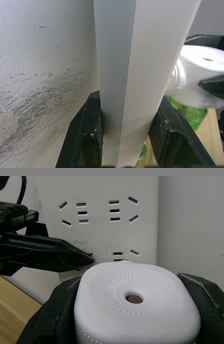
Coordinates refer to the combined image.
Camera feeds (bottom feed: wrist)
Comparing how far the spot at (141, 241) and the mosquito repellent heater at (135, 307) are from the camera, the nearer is the mosquito repellent heater at (135, 307).
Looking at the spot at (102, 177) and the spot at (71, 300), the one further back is the spot at (102, 177).
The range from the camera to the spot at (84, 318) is 6.6 centimetres.
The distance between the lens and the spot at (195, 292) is 7.8 centimetres.
